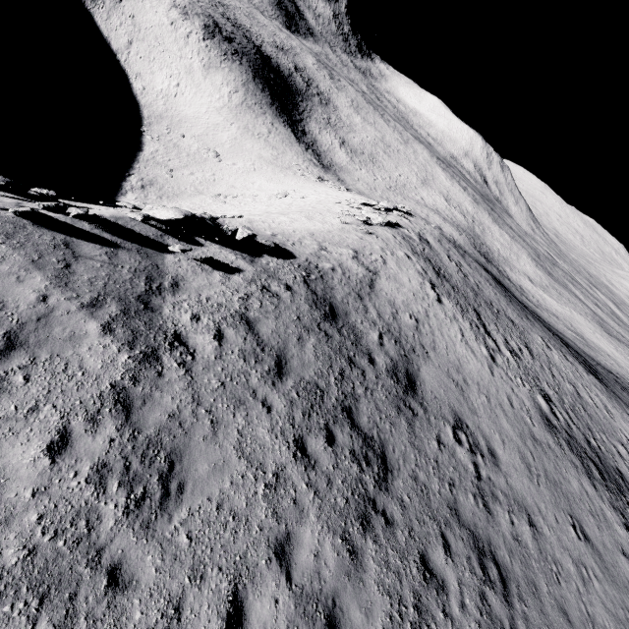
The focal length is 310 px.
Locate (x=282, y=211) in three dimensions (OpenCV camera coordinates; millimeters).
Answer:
(-3074, -9884, 30266)

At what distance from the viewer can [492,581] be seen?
834 cm

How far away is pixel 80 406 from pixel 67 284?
3.32 m

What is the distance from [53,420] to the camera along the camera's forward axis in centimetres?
554

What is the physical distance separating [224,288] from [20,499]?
706 centimetres

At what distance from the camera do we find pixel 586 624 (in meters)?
9.13

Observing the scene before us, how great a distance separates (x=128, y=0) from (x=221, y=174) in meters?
41.3

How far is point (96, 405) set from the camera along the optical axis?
19.8 ft

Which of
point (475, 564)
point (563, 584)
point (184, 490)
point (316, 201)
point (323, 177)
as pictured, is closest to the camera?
point (184, 490)

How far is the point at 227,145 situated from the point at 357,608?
65799 millimetres

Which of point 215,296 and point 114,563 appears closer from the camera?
point 114,563

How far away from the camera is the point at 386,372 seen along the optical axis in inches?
468

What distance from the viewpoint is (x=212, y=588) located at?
5223 millimetres

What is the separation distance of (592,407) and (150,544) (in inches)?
1154

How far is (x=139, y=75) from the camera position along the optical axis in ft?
191

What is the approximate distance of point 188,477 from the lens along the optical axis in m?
6.07

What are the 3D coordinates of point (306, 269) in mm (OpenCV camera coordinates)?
(-376, -2012, 14148)

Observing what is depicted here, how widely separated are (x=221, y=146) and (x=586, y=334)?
80850 millimetres

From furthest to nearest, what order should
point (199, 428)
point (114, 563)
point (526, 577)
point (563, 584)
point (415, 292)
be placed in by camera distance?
point (415, 292) → point (563, 584) → point (526, 577) → point (199, 428) → point (114, 563)

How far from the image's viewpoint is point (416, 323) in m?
16.1

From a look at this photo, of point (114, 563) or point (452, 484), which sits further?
point (452, 484)

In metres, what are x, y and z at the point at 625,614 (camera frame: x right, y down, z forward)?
(10.18, 9.83, 10.30)

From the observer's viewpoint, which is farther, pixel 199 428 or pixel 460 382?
pixel 460 382
